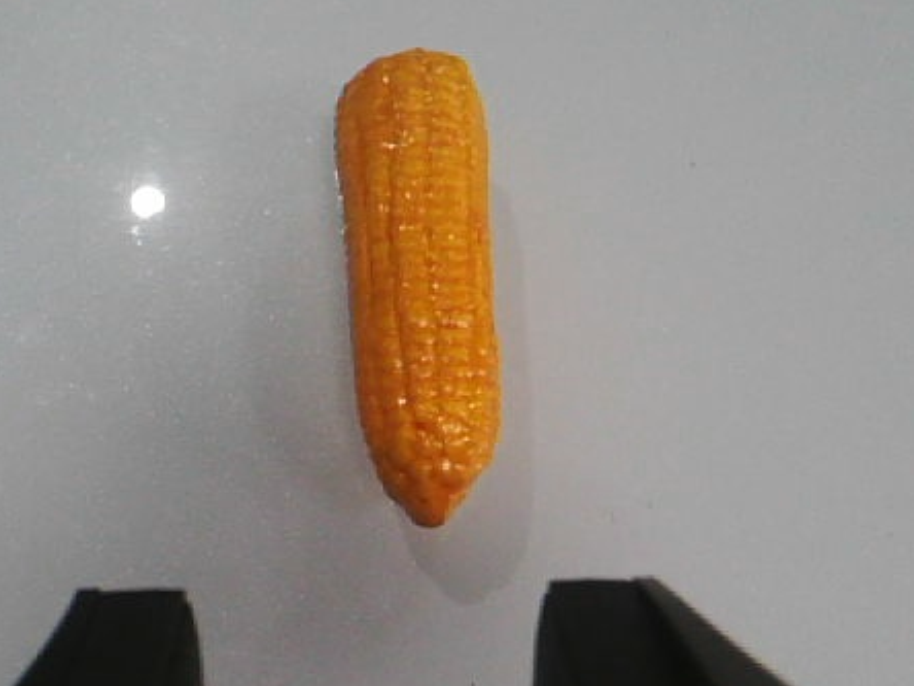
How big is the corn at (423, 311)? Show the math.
Actual span ~ 13.2 cm
Edges: (405, 52), (439, 525)
Apparent span = sqrt((439 - 405)**2 + (525 - 52)**2) = 474 px
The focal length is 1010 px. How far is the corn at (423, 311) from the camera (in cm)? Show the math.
Distance = focal length * actual span / apparent span = 1010 * 13.2 / 474 = 28.1 cm
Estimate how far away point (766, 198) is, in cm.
31.2
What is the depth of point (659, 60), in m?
0.331
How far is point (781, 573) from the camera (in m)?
0.274
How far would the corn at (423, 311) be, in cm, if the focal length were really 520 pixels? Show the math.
Distance = focal length * actual span / apparent span = 520 * 13.2 / 474 = 14.5 cm
